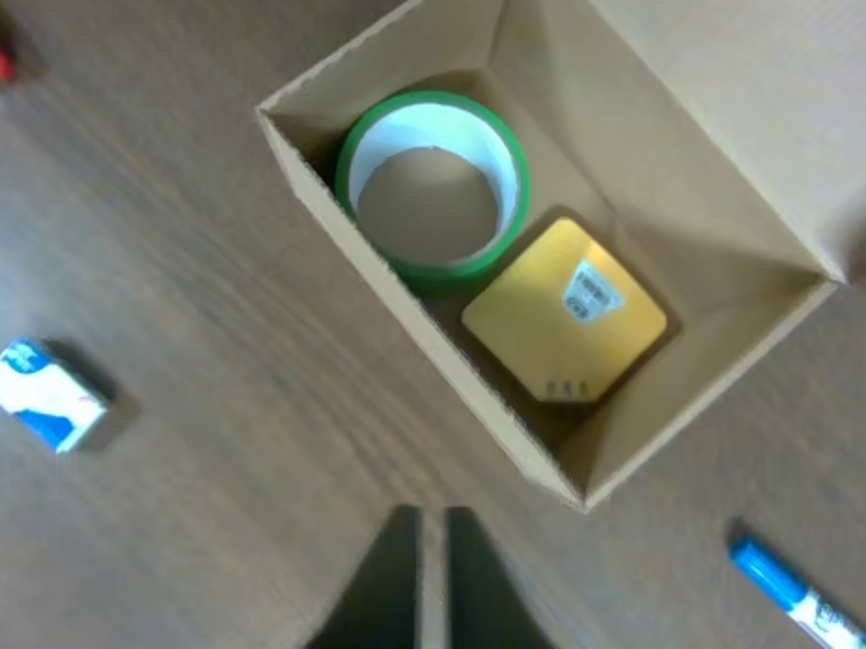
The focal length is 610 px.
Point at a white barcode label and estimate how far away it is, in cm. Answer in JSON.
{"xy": [592, 295], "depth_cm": 31.0}
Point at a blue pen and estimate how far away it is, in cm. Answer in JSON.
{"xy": [816, 614], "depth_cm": 30.0}
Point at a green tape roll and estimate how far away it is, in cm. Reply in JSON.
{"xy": [443, 120], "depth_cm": 29.9}
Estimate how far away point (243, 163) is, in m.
0.33
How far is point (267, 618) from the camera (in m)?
0.30
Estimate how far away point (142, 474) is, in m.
0.30
